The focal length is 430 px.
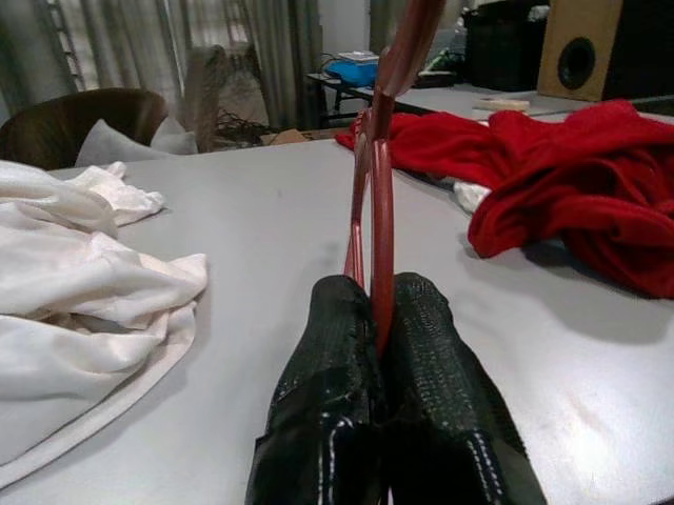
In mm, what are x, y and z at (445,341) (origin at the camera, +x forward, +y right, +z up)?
(66, 18, -14)

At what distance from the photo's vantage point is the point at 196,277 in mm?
311

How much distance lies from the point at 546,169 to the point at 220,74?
111.2 cm

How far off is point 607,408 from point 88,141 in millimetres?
1309

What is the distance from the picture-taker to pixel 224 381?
232 mm

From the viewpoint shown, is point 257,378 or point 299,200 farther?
point 299,200

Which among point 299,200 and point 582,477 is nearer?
point 582,477

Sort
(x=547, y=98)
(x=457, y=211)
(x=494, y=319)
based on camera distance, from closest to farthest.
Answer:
(x=494, y=319) < (x=457, y=211) < (x=547, y=98)

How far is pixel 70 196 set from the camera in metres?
0.310

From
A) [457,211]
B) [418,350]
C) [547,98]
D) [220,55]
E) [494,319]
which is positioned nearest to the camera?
[418,350]

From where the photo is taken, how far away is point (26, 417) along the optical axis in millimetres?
191

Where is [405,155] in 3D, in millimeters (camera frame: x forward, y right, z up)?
(535, 91, 122)

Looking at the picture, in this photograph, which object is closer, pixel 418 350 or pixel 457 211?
pixel 418 350

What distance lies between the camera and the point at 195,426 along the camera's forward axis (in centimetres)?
20.5

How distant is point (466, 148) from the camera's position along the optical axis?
0.486 metres

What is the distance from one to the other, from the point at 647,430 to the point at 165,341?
248mm

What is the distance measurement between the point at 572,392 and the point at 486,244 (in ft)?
0.460

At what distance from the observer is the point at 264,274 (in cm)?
33.3

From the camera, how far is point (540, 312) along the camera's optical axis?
0.881 feet

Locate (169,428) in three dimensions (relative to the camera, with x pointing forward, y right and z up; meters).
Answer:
(0.204, -0.080, -0.085)

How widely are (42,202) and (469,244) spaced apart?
319 millimetres

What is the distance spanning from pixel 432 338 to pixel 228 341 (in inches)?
8.48

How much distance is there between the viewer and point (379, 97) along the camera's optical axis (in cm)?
8.4
